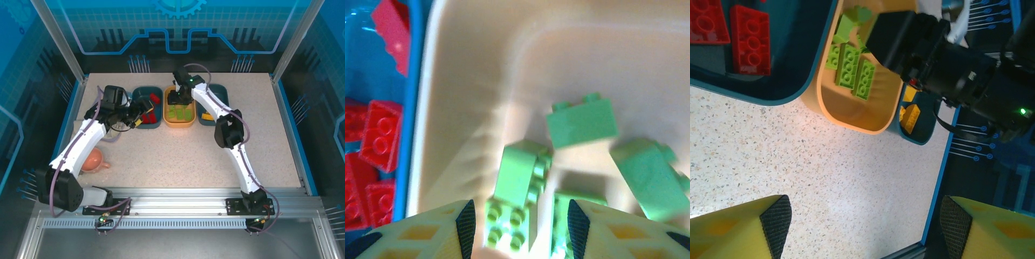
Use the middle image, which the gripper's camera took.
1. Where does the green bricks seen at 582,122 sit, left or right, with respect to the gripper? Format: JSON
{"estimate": "right"}
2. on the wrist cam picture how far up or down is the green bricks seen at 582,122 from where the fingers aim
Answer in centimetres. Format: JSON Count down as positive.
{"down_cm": -3.0}
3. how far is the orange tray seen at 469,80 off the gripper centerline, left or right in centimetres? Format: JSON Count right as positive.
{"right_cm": -2.7}
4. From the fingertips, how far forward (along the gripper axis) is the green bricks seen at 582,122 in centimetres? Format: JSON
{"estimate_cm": 2.8}
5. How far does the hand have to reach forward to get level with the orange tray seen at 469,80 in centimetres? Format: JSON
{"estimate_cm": 4.1}
